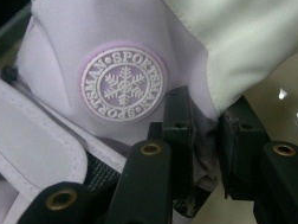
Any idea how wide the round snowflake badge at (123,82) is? Roughly 2.7 cm.
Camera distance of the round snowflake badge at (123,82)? Somewhere near 8.6 cm.
